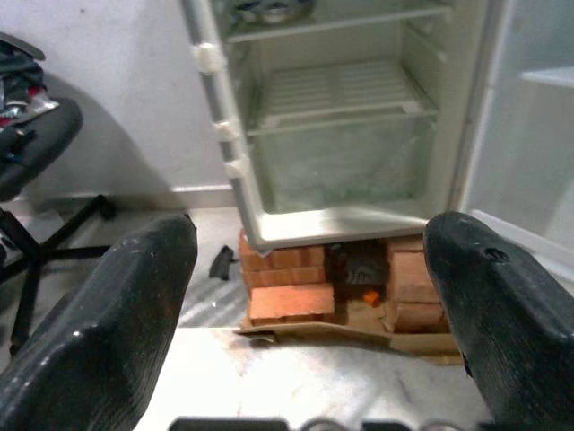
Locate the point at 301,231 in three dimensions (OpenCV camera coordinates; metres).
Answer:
(0.027, 0.035, 0.833)

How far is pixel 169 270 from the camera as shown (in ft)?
0.27

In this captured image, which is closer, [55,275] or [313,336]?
[313,336]

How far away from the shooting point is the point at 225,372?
85.7cm

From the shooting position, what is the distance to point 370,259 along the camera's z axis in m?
1.03

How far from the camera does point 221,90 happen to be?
1.930ft

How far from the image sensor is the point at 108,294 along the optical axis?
62mm

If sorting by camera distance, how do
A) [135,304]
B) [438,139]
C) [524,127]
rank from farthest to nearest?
1. [438,139]
2. [524,127]
3. [135,304]

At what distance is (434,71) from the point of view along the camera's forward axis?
69.9 cm

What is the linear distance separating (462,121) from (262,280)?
58.1 centimetres

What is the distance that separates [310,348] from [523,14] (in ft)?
2.46

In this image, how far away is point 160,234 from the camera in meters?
0.08

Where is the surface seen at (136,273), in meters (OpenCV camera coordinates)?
(-0.028, 0.011, 0.067)

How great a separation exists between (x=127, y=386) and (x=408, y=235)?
2.735ft

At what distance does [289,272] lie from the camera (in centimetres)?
91.1

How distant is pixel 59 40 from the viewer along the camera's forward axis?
0.99m

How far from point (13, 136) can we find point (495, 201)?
3.265 ft

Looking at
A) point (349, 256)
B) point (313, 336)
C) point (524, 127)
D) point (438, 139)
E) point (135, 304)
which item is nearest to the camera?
point (135, 304)

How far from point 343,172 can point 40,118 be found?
0.77 meters

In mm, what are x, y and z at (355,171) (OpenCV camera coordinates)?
(148, -101, 820)

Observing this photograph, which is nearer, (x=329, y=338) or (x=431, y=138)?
(x=431, y=138)

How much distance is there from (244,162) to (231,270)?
1.565ft
